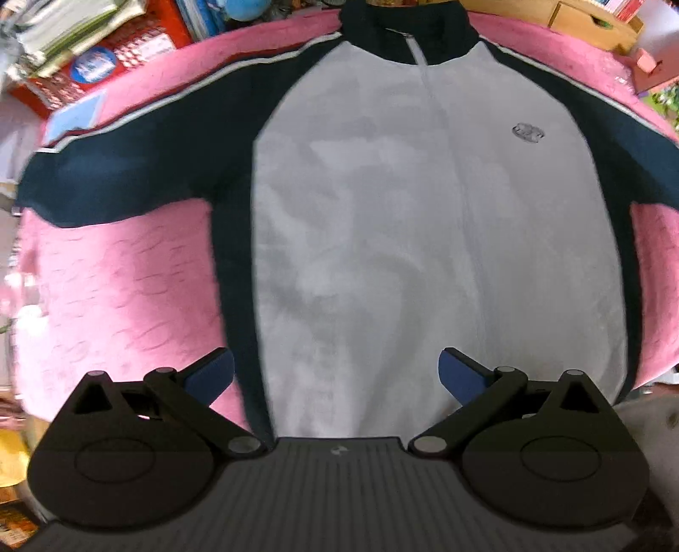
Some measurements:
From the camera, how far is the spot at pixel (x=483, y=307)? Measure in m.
I'd say 0.205 m.
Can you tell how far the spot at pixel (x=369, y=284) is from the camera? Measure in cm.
The spot at pixel (x=369, y=284) sits about 21.6 cm away.
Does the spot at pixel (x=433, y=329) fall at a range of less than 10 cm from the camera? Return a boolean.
false
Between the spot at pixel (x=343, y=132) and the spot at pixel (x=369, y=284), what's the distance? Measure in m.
I'd say 0.134 m.
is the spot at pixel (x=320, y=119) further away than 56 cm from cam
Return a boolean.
false
